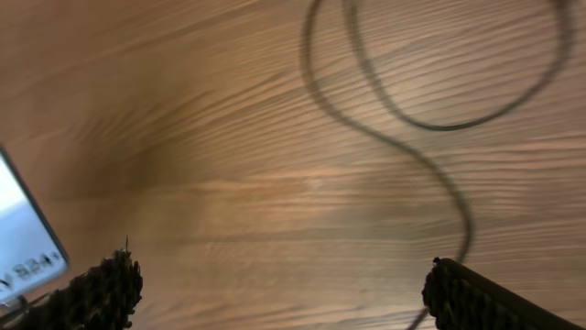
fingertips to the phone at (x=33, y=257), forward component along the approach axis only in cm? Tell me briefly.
Something like 8.7 cm.

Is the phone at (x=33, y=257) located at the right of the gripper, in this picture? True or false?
False.

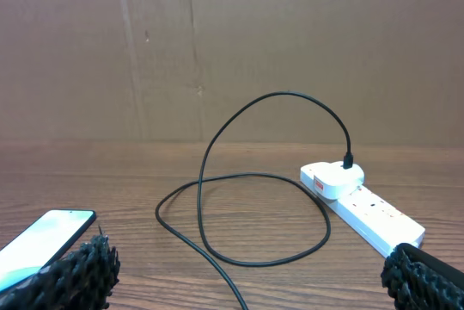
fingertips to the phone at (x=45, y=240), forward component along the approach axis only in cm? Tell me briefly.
Something like 19.9 cm.

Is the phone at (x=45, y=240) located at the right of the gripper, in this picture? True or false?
False.

